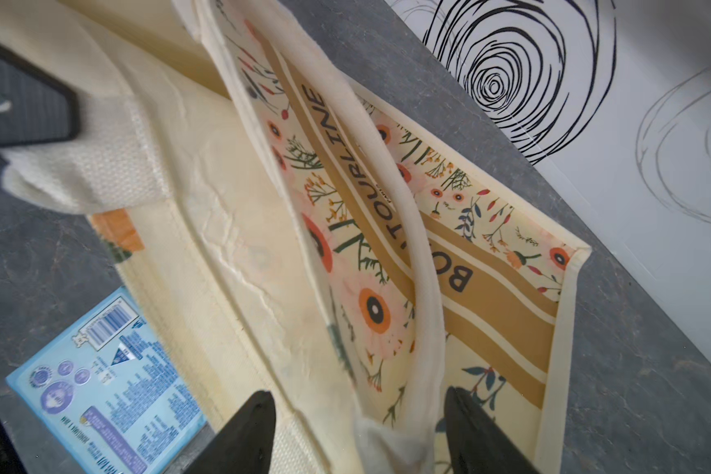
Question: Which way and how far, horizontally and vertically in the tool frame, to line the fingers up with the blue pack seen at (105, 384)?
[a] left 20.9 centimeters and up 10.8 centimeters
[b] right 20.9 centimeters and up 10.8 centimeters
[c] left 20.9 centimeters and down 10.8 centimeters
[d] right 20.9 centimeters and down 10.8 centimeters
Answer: [c] left 20.9 centimeters and down 10.8 centimeters

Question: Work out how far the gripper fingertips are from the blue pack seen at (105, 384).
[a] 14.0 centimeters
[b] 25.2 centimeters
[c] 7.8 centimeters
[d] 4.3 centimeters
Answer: [b] 25.2 centimeters

